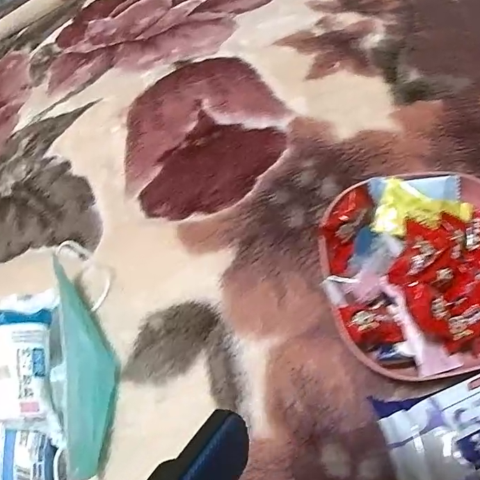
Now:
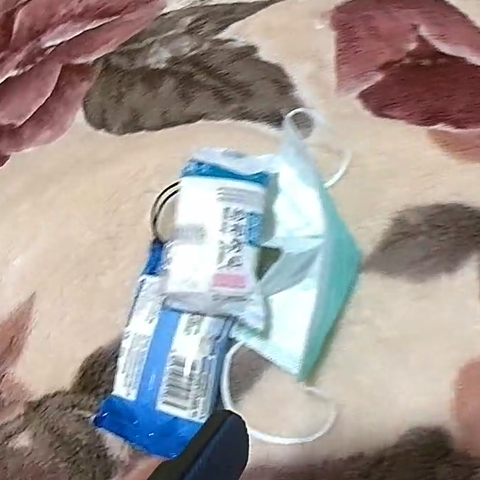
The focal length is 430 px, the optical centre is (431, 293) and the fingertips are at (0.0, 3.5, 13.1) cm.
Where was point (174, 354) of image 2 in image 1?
[16, 463]
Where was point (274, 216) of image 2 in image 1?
[58, 343]
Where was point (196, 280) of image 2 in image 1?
[11, 409]
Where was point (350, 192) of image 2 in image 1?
[112, 307]
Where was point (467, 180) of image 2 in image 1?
[199, 274]
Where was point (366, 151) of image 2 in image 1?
[125, 262]
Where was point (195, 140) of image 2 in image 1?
[23, 273]
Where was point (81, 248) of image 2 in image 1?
out of view
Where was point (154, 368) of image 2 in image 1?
[8, 475]
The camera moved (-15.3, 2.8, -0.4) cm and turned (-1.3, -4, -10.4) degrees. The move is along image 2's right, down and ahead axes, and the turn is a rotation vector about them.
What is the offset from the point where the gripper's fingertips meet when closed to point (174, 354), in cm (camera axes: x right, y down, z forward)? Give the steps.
Same point in image 1: (16, 463)
Lens distortion: too large to triangulate
Estimated depth ≈ 19.7 cm
Right of the camera ≈ -13.6 cm
Down from the camera ≈ 3.2 cm
From the fingertips = (right, down, depth) − fingertips = (-13.6, 3.2, 19.7) − (0.0, 3.5, 13.1) = (-13.6, -0.3, 6.6) cm
Between the fingers? no
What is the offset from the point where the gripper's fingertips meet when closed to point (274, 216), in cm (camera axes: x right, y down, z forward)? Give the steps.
Same point in image 1: (58, 343)
Lens distortion: too large to triangulate
Estimated depth ≈ 22.6 cm
Right of the camera ≈ -8.7 cm
Down from the camera ≈ -4.3 cm
From the fingertips = (right, down, depth) − fingertips = (-8.7, -4.3, 22.6) − (0.0, 3.5, 13.1) = (-8.7, -7.8, 9.5) cm
Between the fingers? no
